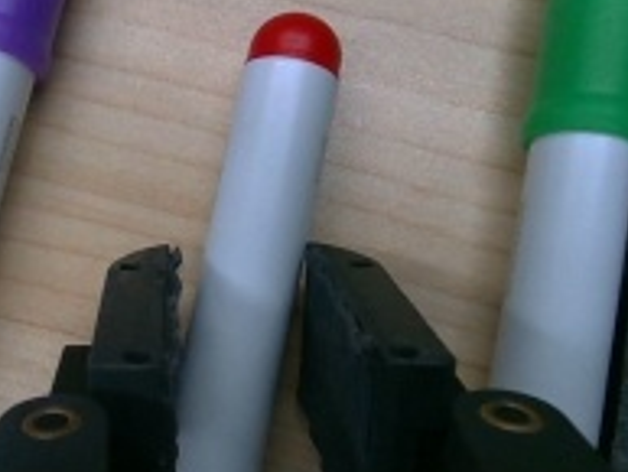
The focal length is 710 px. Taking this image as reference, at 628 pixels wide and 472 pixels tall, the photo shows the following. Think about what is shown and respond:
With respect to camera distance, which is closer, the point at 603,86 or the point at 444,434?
the point at 444,434

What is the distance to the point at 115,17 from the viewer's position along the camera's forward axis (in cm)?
11.9

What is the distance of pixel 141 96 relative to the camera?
118 millimetres

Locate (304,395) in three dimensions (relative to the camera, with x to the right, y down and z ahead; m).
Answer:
(-0.002, 0.022, 0.100)

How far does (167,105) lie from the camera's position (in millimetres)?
118

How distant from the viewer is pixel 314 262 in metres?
0.10

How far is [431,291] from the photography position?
0.389 ft

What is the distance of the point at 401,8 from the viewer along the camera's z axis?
0.414 ft

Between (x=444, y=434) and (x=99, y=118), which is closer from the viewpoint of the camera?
(x=444, y=434)

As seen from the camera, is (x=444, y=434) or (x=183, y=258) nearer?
(x=444, y=434)

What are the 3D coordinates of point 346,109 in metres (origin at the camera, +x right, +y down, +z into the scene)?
(0.005, -0.021, 0.122)

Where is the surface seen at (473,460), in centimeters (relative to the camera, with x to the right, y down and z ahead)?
(1.3, 1.9, 6.4)

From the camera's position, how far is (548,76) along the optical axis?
11.5 centimetres

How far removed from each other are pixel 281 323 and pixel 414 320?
0.068ft

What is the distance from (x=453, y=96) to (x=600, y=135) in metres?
0.02

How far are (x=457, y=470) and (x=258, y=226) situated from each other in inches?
1.81

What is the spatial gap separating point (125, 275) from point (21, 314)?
38mm

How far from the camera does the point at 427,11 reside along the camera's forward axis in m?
0.13

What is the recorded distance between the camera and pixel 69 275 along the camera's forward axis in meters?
0.11

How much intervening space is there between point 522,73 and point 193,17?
5.6cm
